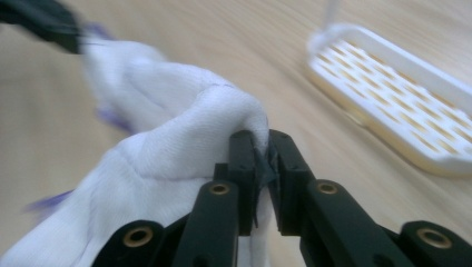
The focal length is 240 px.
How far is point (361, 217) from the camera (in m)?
0.06
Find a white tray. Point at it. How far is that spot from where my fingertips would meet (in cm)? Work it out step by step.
Where the fingertips would meet: at (254, 147), depth ≈ 11.2 cm
White tray: at (391, 94), depth ≈ 20.0 cm
Forward = object depth - fingertip depth = 20.0 - 11.2 = 8.8 cm
Right of the fingertips ≈ 12.1 cm
Down from the fingertips ≈ -3.9 cm
Total distance = √(forward² + right² + down²) = √(8.8² + 12.1² + (-3.9)²) = 15.5 cm
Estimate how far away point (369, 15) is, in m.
0.28
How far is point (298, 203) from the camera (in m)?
0.07
